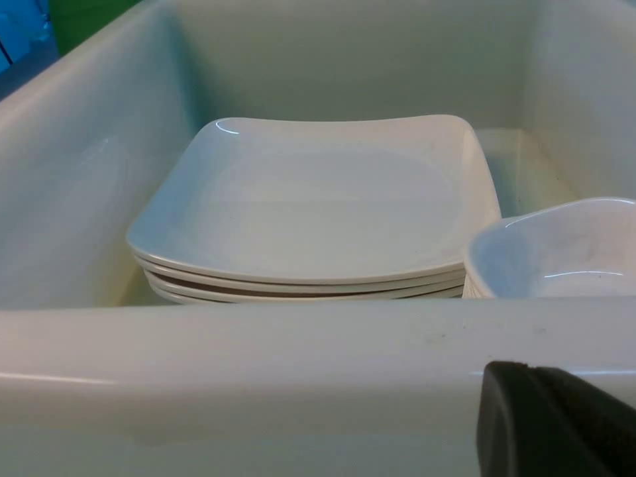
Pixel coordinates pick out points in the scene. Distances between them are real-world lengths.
Q1. How much distance lies between pixel (x=586, y=179) and pixel (x=507, y=403), point to point?
A1. roughly 0.411 m

Q2. What's the depth to pixel (x=317, y=332)?
A2. 0.143 m, roughly.

Q3. Pixel (x=381, y=145) and pixel (x=210, y=215): which one is nearer to the camera?
A3. Should be pixel (x=210, y=215).

Q4. camera-to-pixel (x=586, y=179) minus camera-to-pixel (x=507, y=403)?
A4. by 0.366 m

